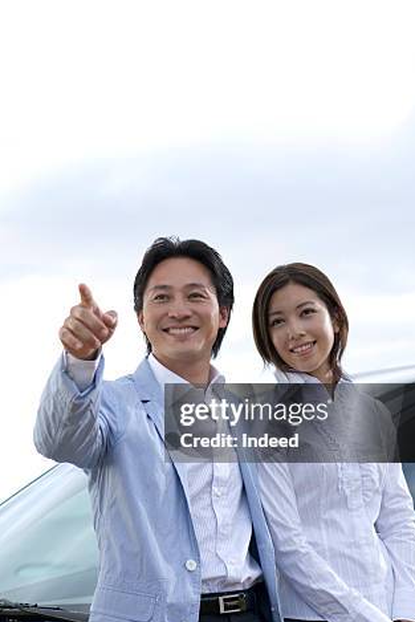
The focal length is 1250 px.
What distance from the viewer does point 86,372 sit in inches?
101

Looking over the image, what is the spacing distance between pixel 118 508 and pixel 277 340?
0.72 m

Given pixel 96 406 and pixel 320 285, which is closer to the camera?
pixel 96 406

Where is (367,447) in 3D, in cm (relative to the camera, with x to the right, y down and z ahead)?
(41, 35, 319)

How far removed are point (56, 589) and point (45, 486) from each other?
2.12 ft

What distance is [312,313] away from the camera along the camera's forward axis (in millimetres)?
3190

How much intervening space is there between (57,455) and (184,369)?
16.7 inches

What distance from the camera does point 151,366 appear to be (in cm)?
293

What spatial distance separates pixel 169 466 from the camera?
8.95 feet

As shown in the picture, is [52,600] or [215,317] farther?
[52,600]

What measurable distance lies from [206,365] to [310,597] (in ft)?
1.98

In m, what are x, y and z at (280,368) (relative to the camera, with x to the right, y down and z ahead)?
(0.19, 0.15, 3.24)

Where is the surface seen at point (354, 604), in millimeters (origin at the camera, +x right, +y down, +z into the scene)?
(348, 692, 2956)

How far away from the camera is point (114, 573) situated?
104 inches

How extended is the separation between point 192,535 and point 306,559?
1.33 feet

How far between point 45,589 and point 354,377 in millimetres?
1343

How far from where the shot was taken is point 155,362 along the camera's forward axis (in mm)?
2921

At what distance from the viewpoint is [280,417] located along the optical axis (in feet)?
10.2

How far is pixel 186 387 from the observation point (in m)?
2.91

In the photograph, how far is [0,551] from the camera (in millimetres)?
3839
